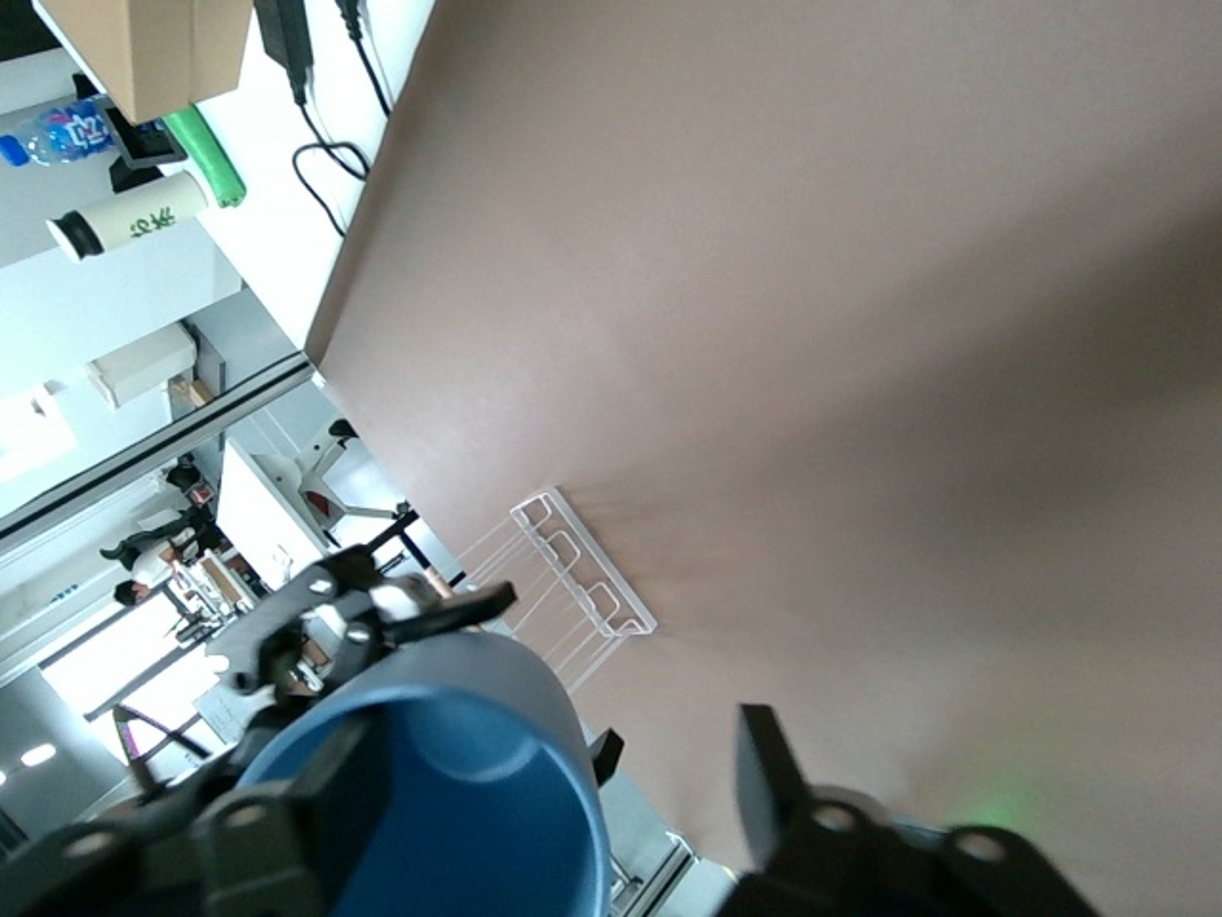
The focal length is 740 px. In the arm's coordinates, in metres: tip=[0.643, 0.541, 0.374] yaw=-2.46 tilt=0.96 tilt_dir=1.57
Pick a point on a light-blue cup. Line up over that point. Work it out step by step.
Light-blue cup: at (493, 830)
Going straight down, the gripper lands at: (1089, 171)
Offset right in the image: about -0.020 m
Offset up in the image: about -0.070 m
Image right, in the arm's axes = (cos(yaw), sin(yaw)) = (cos(-2.46), sin(-2.46)) = (-0.777, -0.630)
Image up, in the arm's axes = (-sin(yaw), cos(yaw)) = (0.630, -0.777)
Move = offset right * image right + offset up * image up = -0.020 * (-0.777, -0.630) + (-0.070) * (0.630, -0.777) = (-0.029, 0.067) m
Goal = tip + move = (0.643, 0.541) + (-0.029, 0.067) = (0.614, 0.608) m
Length of the move = sqrt((-0.029)^2 + 0.067^2) = 0.073 m
Lined up already (within 0.02 m)? 0.073 >= 0.02, so no
